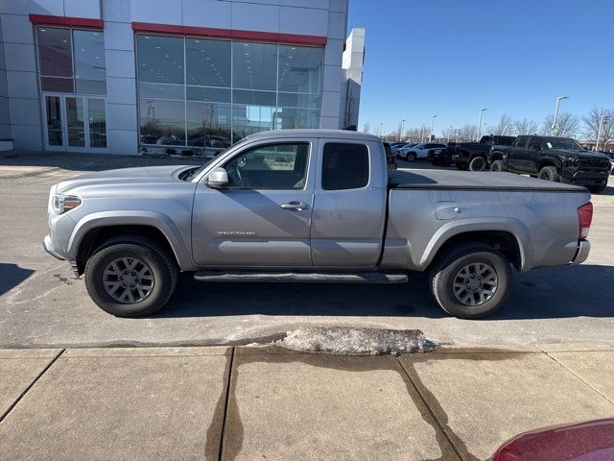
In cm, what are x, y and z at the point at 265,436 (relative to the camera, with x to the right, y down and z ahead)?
(-26, 129, 281)

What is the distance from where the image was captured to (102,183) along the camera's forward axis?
4.35m

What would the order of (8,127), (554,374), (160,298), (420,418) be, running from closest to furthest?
1. (420,418)
2. (554,374)
3. (160,298)
4. (8,127)

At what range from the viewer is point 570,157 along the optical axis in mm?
16109

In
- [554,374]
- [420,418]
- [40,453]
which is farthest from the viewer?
[554,374]

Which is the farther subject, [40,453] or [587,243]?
[587,243]

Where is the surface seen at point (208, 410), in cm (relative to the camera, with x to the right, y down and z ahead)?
(-67, 122, 304)

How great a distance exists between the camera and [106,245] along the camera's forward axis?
4.32 m

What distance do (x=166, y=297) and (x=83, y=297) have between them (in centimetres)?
120

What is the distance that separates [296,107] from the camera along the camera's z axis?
2477 centimetres

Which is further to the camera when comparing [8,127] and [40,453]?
[8,127]

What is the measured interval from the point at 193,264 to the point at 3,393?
184cm

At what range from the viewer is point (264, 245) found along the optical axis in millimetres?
4426

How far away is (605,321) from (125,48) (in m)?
24.1

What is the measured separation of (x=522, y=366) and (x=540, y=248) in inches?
55.8

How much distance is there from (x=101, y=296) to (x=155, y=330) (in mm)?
682

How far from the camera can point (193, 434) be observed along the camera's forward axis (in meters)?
2.80

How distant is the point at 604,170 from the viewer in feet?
55.1

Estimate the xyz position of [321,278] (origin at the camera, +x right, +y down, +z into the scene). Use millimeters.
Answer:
(150, 477, 4500)

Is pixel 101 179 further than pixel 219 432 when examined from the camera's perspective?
Yes

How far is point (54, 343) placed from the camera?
3895mm

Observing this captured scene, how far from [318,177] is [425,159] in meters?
37.0

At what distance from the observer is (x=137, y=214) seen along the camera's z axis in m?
4.20
